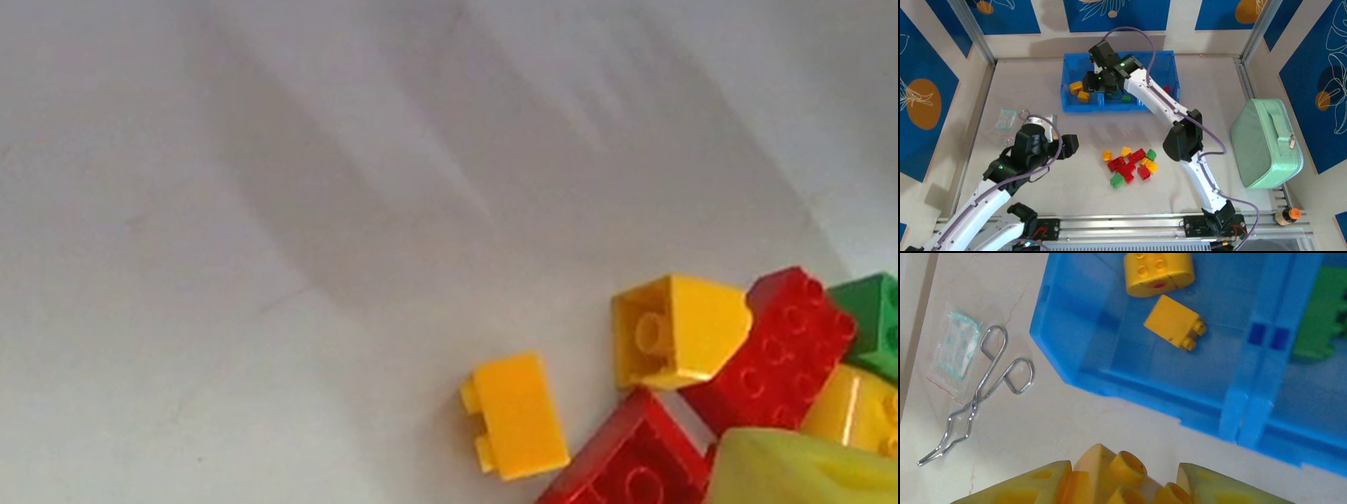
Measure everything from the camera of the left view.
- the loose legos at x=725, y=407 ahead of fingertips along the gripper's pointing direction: 0.17m
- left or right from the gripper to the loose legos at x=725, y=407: Right
